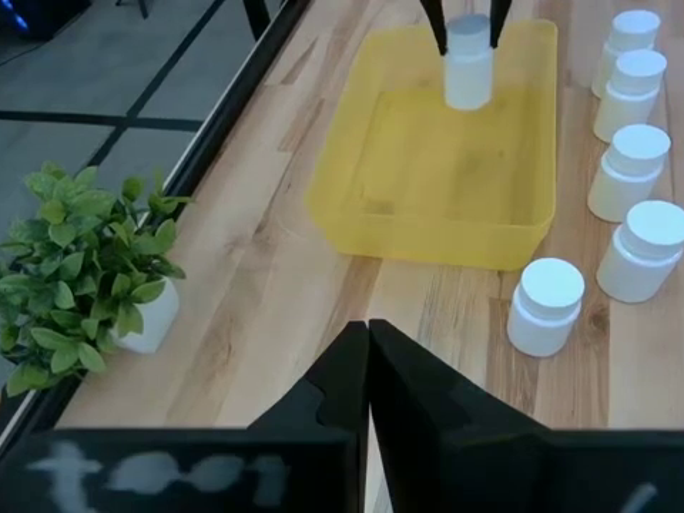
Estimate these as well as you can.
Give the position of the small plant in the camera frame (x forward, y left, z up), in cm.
(31.8, 17.0, -0.3)
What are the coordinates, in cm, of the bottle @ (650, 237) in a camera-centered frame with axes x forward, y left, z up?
(28.2, -19.8, 1.5)
